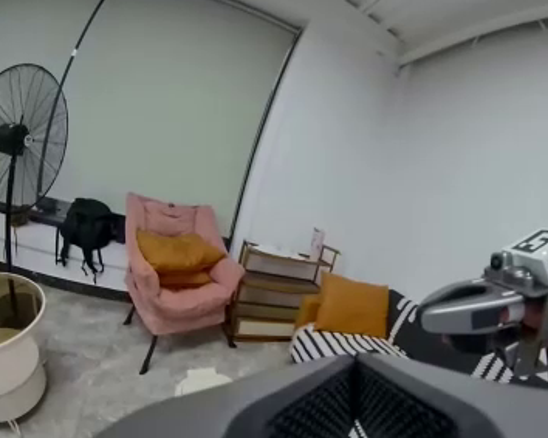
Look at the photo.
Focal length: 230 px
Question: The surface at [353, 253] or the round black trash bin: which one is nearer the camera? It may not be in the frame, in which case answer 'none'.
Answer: none

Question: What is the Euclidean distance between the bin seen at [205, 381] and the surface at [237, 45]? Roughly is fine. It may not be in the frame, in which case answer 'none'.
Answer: 2.4 m

